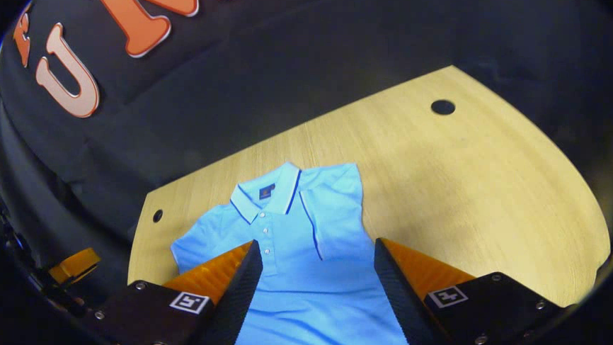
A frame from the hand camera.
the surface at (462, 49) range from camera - 36.5 cm.
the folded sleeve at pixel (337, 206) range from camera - 36.5 cm.
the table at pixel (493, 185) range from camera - 26.9 cm.
